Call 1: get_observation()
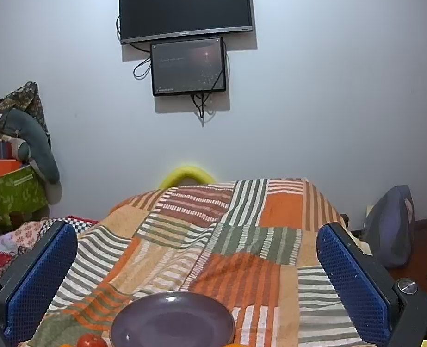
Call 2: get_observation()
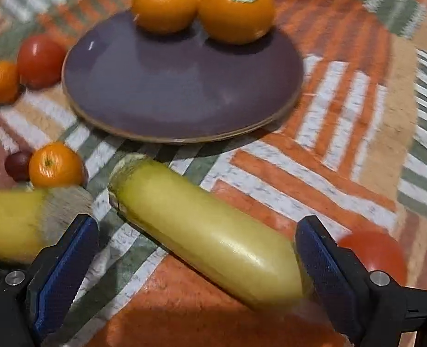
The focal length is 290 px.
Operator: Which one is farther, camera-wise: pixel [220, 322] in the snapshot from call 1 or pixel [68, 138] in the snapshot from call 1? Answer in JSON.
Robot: {"value": "pixel [68, 138] in the snapshot from call 1"}
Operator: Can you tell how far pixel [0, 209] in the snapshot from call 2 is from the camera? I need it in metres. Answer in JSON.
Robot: {"value_m": 0.10}
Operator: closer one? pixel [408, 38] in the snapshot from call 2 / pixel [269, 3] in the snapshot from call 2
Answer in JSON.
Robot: {"value": "pixel [269, 3] in the snapshot from call 2"}
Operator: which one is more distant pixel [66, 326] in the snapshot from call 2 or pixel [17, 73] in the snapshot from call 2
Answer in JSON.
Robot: {"value": "pixel [17, 73] in the snapshot from call 2"}
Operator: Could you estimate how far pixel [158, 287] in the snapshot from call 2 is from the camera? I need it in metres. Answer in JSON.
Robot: {"value_m": 0.13}
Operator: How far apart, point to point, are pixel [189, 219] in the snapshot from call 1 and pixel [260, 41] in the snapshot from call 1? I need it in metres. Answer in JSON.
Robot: {"value_m": 1.09}
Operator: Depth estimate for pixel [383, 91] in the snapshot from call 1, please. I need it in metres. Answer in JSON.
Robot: {"value_m": 1.40}
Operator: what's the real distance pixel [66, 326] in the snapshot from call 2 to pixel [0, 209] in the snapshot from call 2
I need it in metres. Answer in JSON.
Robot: {"value_m": 0.06}
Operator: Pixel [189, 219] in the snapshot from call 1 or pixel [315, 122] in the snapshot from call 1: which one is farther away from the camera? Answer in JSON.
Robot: {"value": "pixel [315, 122] in the snapshot from call 1"}
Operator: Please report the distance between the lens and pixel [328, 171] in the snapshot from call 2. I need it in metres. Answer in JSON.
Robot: {"value_m": 0.18}
